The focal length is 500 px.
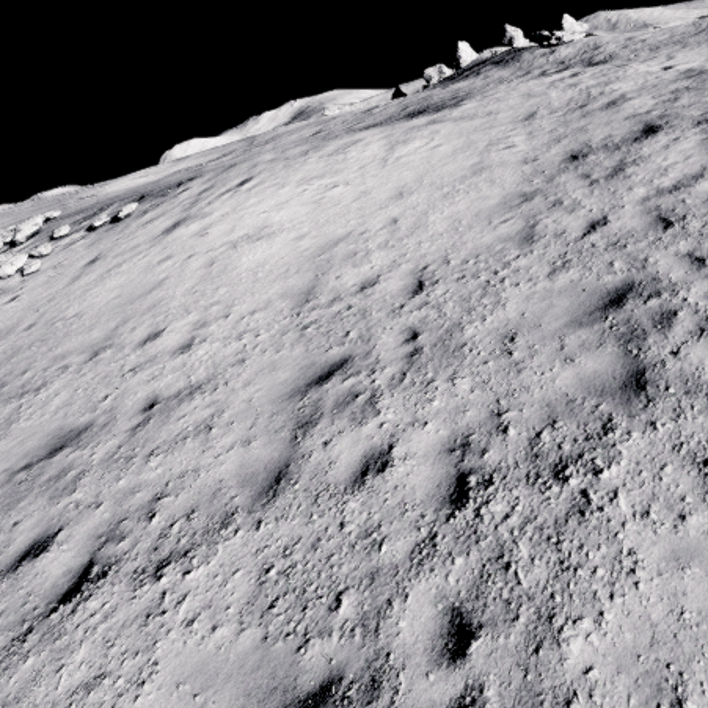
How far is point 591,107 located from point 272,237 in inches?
413

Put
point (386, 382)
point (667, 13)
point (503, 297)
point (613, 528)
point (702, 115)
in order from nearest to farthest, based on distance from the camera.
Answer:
point (613, 528) < point (386, 382) < point (503, 297) < point (702, 115) < point (667, 13)

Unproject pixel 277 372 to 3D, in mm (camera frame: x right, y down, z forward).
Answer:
(-1110, 258, 7634)

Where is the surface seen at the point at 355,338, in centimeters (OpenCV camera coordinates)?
(5, -26, 770)

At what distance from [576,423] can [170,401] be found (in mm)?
5833

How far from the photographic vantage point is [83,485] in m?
7.03

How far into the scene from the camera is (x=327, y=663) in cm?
413

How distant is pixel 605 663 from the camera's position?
3395 mm

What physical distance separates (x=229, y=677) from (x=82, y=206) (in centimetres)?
2664

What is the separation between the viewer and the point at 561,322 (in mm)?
6425

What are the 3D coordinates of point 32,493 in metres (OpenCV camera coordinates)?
(-4.26, 1.84, 7.29)

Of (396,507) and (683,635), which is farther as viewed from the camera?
(396,507)

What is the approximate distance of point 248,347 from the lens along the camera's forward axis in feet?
27.8

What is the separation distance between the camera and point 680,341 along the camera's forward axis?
17.8ft

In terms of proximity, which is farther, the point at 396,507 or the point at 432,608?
the point at 396,507

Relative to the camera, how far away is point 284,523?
538 centimetres

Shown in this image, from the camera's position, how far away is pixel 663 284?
634 centimetres

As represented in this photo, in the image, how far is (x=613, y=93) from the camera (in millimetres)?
15338

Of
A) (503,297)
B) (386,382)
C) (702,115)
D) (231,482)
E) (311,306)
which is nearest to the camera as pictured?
(231,482)

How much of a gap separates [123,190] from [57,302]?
59.7 ft

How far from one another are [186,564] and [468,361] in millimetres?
3908

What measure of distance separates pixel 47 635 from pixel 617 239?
8805mm

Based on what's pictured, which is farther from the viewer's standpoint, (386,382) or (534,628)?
(386,382)
